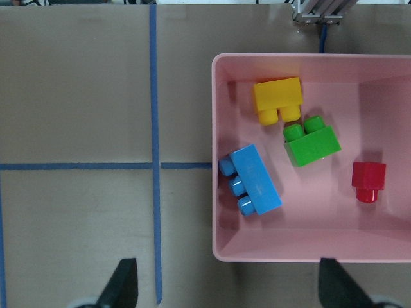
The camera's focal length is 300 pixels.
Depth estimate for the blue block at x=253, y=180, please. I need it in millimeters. That's 410 mm.
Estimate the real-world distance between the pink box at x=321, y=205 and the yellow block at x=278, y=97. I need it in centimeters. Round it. ~18 cm
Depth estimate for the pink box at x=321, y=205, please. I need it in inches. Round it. Around 18 in.
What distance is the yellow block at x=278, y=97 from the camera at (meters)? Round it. About 0.41 m from the camera.
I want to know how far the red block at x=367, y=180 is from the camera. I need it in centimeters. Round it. Looks like 41 cm.
